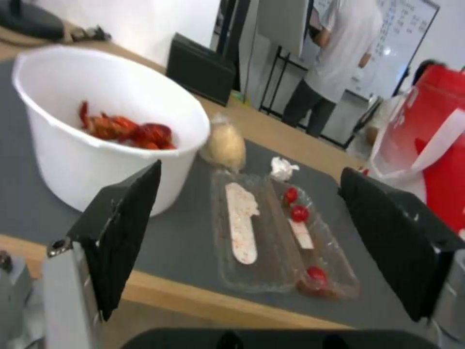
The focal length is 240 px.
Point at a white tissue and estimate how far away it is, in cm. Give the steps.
Pixel: (281, 167)
Edges: (270, 164), (291, 174)
Size in pixels = √((291 - 270)² + (174 - 164)²) = 23 px
Real size ≈ 5.1 cm
Distance = focal length · real size / size in pixels = 240 · 5.1 / 23 = 53.2 cm
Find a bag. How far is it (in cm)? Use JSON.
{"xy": [417, 158], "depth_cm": 41.6}
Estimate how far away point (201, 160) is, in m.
0.463
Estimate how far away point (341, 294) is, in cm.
32.5
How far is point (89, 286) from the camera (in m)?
0.071
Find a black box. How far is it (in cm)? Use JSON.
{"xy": [197, 68], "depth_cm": 70.0}
